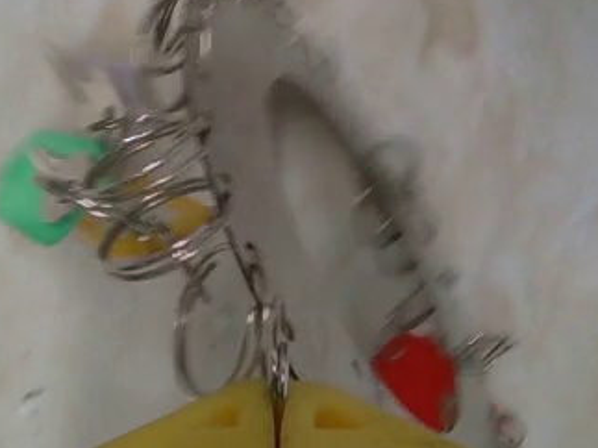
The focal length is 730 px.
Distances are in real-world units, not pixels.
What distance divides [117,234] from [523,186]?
0.485 ft

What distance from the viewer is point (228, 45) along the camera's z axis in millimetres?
202

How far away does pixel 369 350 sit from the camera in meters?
0.231

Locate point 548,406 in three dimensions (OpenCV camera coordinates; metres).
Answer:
(0.089, 0.064, 0.270)

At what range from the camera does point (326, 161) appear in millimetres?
223

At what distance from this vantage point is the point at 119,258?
0.192 metres

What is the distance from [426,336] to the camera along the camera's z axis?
243mm

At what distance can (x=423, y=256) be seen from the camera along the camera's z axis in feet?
0.792

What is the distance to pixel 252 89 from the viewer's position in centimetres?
20.6

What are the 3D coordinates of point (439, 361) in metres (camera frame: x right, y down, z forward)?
(0.045, 0.044, 0.242)

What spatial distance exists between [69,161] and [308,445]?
0.420ft

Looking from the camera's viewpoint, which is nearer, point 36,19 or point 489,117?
point 36,19

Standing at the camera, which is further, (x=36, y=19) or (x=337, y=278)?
(x=337, y=278)

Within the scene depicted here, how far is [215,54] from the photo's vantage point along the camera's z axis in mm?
200

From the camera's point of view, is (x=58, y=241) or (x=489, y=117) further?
(x=489, y=117)

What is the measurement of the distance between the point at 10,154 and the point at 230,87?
0.201 ft

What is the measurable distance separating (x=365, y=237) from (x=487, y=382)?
2.77 inches
